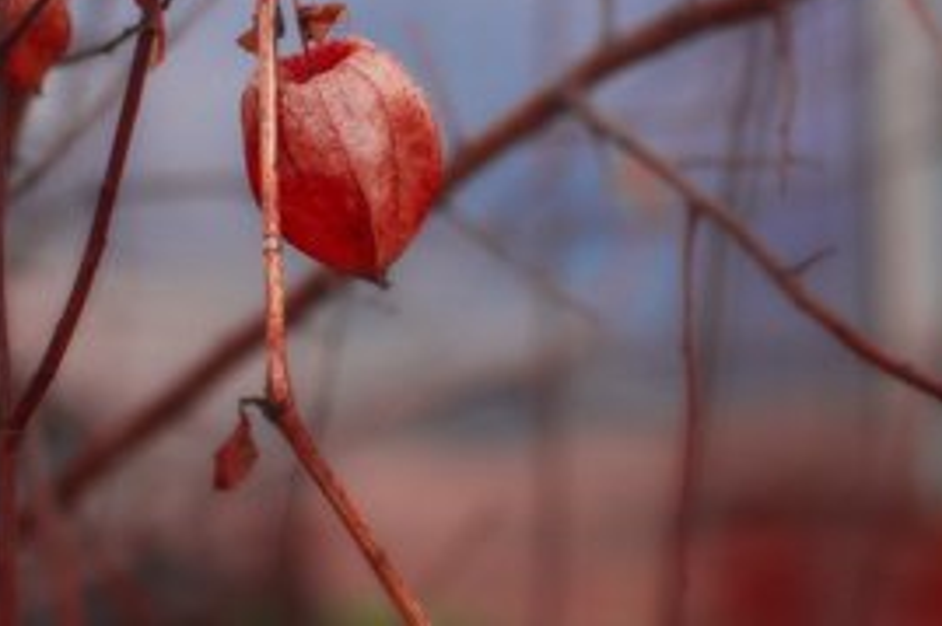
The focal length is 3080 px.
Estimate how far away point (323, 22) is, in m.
0.630
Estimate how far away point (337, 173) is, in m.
0.605
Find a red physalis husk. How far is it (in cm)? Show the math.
Pixel: (348, 155)
Edge pixels: (327, 43), (376, 281)
Apparent span = √((376 - 327)² + (281 - 43)²) = 243 px
True span ≈ 4.8 cm
Depth = focal length × true span / apparent span = 3080 × 4.8 / 243 = 60.8 cm
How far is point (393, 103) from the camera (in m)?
0.613
